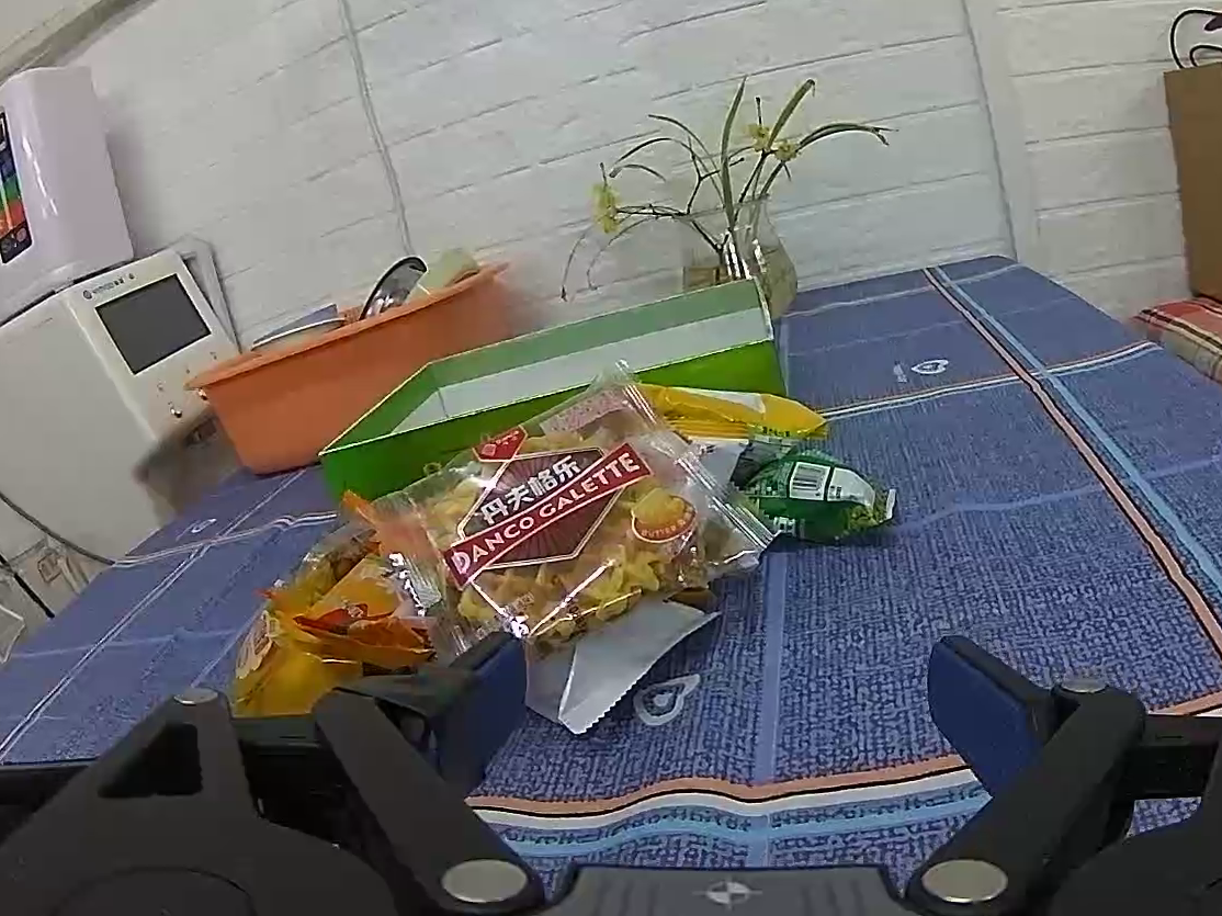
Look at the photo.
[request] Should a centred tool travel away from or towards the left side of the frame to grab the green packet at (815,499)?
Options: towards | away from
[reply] away from
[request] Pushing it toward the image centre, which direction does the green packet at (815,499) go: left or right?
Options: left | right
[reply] left
